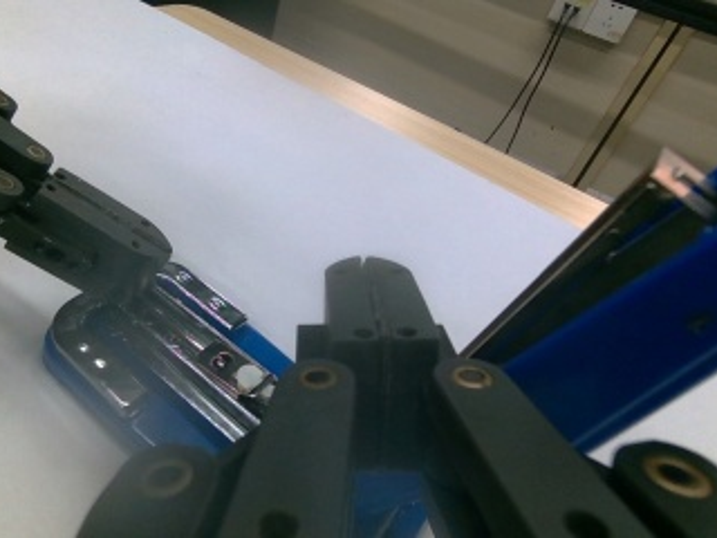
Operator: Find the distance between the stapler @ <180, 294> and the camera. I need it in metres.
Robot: 0.168
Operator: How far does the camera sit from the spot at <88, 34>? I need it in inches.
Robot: 13.4
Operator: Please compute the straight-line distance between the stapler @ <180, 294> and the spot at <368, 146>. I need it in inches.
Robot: 7.4
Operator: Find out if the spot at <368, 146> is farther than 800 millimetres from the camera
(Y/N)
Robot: N
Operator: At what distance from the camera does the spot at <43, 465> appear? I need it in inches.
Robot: 5.2
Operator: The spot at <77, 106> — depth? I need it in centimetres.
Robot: 26.9
